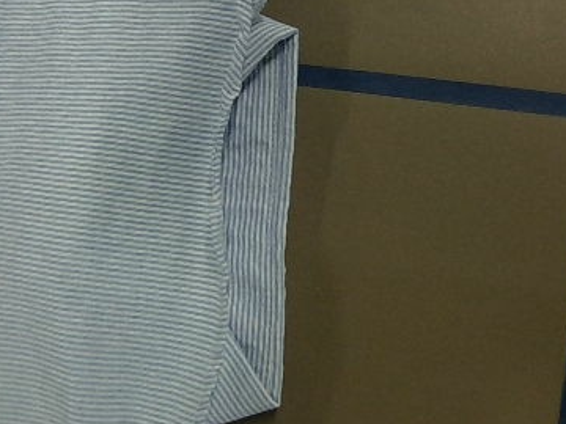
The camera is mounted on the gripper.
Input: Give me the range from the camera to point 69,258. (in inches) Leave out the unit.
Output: 12.5
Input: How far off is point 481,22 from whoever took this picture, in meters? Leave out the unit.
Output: 0.314
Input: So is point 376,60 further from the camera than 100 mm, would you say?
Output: yep
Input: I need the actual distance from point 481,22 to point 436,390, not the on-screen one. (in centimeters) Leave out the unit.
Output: 15.9
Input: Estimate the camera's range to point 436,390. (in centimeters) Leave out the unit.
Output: 30.6
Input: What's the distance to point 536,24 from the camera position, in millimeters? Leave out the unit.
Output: 311
